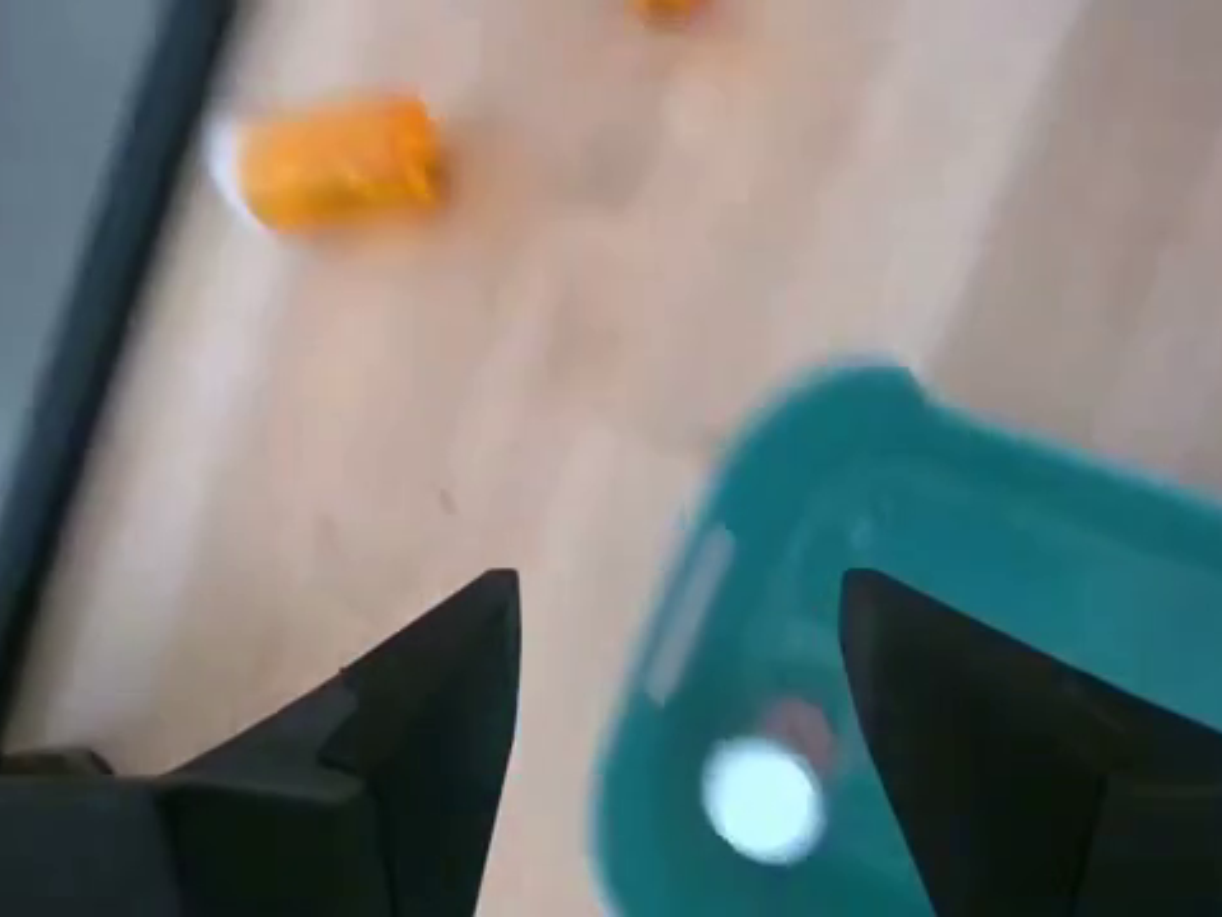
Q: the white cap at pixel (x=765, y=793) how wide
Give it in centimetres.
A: The physical width of the white cap at pixel (x=765, y=793) comes out to 2.7 centimeters.
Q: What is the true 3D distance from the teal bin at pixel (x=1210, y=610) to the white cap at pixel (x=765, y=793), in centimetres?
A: The segment joining the teal bin at pixel (x=1210, y=610) and the white cap at pixel (x=765, y=793) has a length of 13.0 centimeters.
